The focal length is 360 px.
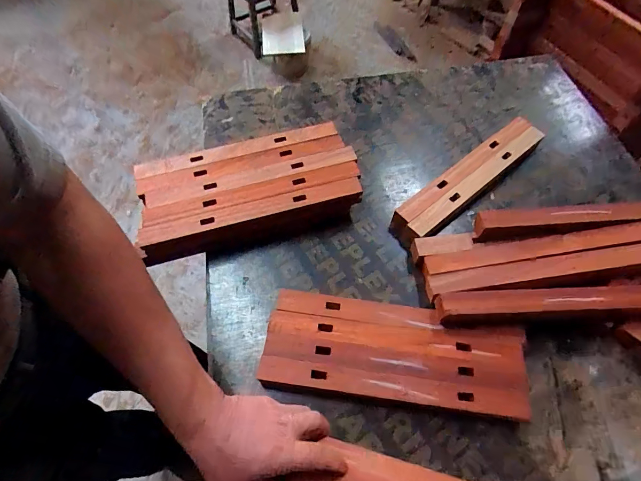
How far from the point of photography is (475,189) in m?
0.60

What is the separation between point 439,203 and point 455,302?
178 mm

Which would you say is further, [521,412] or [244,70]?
[244,70]

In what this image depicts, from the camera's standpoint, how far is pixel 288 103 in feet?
2.42

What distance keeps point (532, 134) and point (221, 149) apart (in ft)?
1.79

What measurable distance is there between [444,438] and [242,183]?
0.44 meters

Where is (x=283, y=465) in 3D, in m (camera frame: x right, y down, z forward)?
(-0.034, 0.211, 0.340)

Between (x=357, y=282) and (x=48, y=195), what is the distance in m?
0.39

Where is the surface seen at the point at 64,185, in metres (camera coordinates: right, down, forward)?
(-0.197, -0.042, 0.280)

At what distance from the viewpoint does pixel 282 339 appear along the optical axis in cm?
47.2

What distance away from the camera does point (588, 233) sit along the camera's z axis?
0.53 m

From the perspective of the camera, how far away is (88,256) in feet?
0.94

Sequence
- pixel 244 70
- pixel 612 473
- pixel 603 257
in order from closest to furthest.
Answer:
pixel 612 473, pixel 603 257, pixel 244 70

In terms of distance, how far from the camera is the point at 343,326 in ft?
1.57

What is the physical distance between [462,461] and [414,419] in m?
0.07

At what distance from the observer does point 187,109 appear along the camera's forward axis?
64.69 inches

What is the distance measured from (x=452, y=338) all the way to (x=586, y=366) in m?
0.19

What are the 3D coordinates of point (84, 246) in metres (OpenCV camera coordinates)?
(-0.185, 0.005, 0.285)

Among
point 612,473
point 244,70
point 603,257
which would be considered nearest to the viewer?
point 612,473

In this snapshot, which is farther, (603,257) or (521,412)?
(603,257)

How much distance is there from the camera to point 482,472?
42.8cm

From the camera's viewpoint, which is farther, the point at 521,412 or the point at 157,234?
the point at 157,234

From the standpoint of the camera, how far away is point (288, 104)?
738mm
